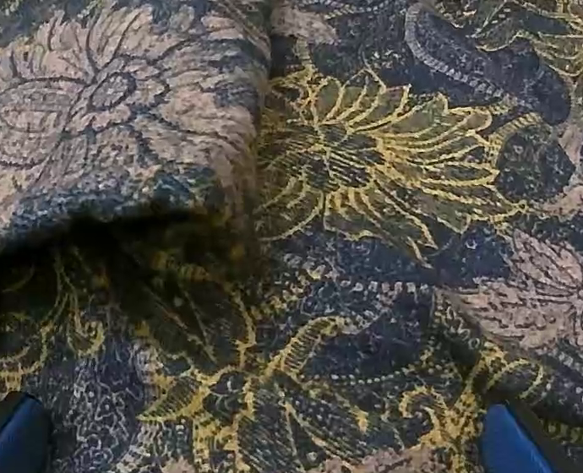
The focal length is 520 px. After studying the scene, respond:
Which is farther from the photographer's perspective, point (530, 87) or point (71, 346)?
point (530, 87)

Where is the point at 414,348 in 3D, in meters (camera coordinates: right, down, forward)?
(0.028, 0.026, 0.115)

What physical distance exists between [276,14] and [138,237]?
0.364 feet

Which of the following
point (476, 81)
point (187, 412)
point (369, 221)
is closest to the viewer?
point (187, 412)

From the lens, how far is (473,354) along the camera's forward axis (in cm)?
11.1

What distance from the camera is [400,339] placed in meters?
0.12

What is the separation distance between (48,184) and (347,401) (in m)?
0.08

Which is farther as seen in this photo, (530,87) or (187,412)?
(530,87)

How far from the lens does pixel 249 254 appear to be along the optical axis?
125mm

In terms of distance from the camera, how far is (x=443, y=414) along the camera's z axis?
0.349 ft

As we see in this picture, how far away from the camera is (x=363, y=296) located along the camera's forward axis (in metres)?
0.12

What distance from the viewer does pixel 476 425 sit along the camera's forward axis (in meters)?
0.10

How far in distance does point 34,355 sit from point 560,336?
13.0cm

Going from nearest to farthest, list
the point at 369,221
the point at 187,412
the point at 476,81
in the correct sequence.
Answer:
1. the point at 187,412
2. the point at 369,221
3. the point at 476,81

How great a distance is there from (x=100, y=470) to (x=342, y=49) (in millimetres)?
152

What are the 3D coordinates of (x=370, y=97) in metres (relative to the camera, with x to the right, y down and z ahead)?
(0.026, -0.045, 0.163)

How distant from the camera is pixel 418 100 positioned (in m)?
0.16

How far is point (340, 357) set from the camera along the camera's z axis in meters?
0.11

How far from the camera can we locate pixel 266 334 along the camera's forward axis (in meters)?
0.12

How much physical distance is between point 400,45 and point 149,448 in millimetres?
153

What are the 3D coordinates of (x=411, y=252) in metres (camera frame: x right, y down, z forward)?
(0.031, 0.004, 0.131)

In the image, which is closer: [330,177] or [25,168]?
[25,168]

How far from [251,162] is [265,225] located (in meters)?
0.02
